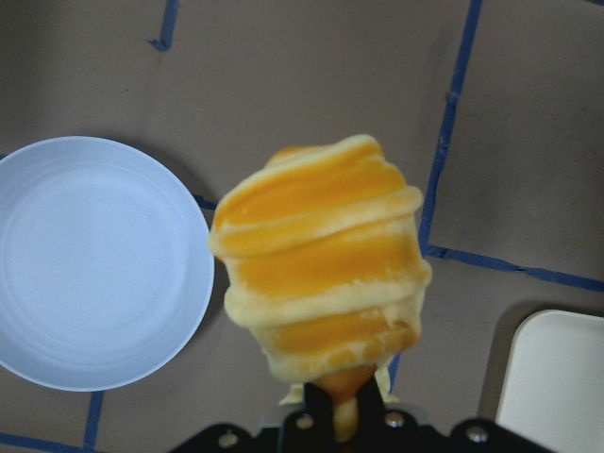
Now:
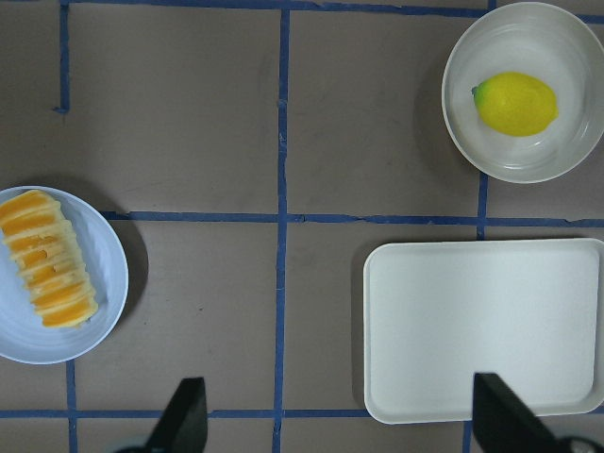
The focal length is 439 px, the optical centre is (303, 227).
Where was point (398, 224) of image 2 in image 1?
[568, 285]
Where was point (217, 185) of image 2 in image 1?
hidden
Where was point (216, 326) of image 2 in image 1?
hidden
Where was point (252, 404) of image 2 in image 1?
out of view
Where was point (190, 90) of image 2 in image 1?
[337, 55]
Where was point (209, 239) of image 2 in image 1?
hidden
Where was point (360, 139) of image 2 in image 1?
[543, 164]
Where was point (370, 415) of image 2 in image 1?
out of view
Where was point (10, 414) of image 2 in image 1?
[1, 442]
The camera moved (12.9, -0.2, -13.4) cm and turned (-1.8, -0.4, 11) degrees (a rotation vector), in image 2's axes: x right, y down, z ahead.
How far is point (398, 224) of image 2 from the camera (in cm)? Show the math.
Same point in image 1: (568, 285)
Lens distortion: small
Corrected for the turn = (568, 285) rotated by (1.8, 0.4, -11) degrees = (577, 219)
Disparity in x = 577 − 398 = 179 px
Pixels from centre = 577 − 303 = 274 px
Depth = (focal length × move right − pixels from centre × move ahead) / disparity = (439 × 12.9 − 274 × (-13.4)) / 179 = (5663.1 − (-3671.6)) / 179 = 9334.7 / 179 = 52.1 cm
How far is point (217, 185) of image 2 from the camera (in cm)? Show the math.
Same point in image 1: hidden, so can't triangulate
Depth by eye ≈ 50.7 cm
